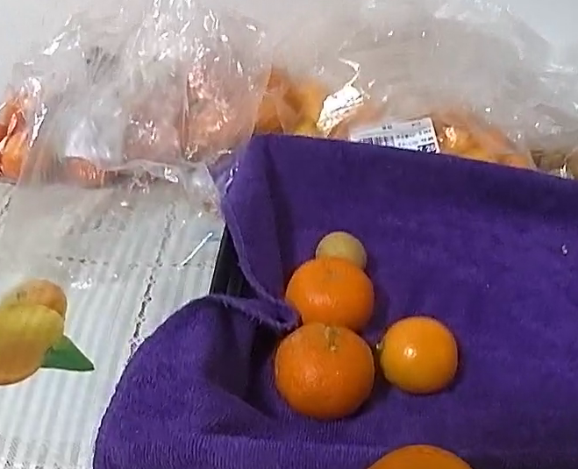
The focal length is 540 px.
* **the purple towel @ (519, 247) depth estimate:** 312 mm
* **the surface at (196, 339) depth estimate:** 202 mm
* **the pale green fruit @ (341, 249) depth estimate:** 267 mm
